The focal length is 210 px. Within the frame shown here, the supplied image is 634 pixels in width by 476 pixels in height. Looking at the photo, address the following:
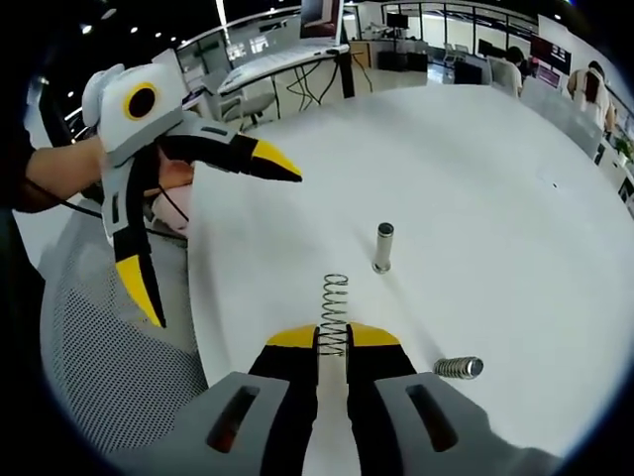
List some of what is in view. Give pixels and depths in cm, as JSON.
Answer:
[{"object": "upright pin", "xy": [383, 249], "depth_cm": 16.0}, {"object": "spring", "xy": [336, 300], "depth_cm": 17.8}]

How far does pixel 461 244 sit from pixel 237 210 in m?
0.28

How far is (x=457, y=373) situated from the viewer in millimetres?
89

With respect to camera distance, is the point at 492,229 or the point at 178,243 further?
the point at 178,243

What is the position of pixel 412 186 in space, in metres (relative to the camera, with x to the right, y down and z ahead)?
(0.110, -0.061, 0.243)

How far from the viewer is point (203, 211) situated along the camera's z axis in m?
0.28

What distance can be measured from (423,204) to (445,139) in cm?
18.4

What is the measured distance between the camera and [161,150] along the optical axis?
5.40 inches

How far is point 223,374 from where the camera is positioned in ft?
0.48

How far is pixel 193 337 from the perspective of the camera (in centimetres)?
18.5

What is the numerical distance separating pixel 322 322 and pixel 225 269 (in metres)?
0.13

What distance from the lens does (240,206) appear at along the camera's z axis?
27.3 centimetres

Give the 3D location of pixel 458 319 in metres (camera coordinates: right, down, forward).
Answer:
(0.116, 0.074, 0.146)

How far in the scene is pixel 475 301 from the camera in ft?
0.49

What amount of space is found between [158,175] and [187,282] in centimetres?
14.0

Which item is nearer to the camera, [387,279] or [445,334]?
[445,334]

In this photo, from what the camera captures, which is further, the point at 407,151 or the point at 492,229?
the point at 407,151

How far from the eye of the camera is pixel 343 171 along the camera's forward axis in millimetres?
281
